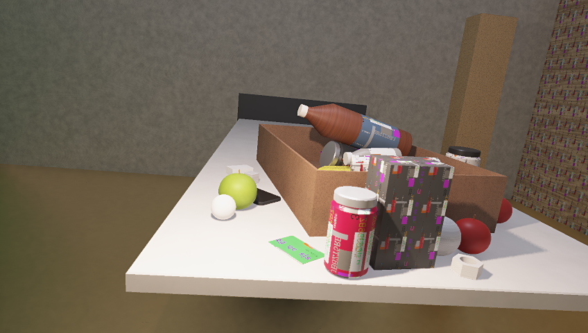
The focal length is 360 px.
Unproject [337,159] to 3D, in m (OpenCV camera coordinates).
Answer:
(0.109, -0.018, 0.902)

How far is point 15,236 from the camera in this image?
2.269m

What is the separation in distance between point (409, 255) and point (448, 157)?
1.382ft

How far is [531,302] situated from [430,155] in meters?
0.470

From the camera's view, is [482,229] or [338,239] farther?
[482,229]

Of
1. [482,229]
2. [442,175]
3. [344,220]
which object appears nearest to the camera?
[344,220]

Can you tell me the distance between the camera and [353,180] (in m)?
0.621

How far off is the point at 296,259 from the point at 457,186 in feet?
1.164

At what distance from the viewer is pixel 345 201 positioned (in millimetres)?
477

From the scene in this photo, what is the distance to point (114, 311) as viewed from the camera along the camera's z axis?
65.47 inches

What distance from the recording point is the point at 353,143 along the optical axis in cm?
92.1

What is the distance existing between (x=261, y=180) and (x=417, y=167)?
51.9 centimetres

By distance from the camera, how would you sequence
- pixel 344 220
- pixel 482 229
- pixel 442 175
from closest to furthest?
pixel 344 220
pixel 442 175
pixel 482 229

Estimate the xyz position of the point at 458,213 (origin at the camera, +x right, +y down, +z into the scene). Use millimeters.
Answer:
(322, 91, 697)

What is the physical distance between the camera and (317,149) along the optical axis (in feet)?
4.032

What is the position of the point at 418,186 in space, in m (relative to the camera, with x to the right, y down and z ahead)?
(0.179, 0.029, 0.513)

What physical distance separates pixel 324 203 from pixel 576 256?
47.9 cm

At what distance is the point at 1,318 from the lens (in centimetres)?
155.3

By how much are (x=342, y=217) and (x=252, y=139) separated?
113.3cm

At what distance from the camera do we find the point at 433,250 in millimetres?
547

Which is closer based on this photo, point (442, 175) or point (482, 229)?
point (442, 175)

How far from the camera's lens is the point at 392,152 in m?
0.837
